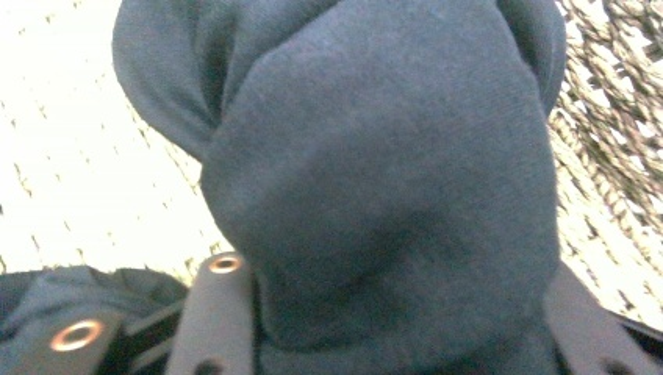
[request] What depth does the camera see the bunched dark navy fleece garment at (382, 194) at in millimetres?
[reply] 54 mm
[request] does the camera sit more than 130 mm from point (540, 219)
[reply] no
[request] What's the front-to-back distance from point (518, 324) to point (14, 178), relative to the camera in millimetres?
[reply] 51 mm
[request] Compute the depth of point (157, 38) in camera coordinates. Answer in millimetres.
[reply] 99 mm
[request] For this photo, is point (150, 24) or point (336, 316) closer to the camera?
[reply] point (336, 316)
